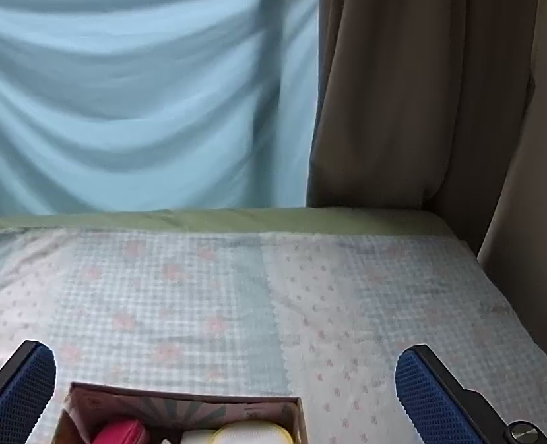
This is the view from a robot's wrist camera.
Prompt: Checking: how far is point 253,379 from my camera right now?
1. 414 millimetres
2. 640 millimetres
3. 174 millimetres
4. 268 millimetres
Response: 2

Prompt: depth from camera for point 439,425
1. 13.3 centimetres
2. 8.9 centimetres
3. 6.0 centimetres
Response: 2

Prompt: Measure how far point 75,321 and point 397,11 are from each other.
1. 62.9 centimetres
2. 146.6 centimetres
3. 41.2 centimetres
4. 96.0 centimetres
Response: 4

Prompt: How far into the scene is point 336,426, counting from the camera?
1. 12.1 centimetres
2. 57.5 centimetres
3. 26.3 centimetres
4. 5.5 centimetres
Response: 2

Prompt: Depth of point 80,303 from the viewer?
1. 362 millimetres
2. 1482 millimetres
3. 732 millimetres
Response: 3

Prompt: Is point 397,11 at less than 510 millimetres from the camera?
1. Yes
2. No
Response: 2

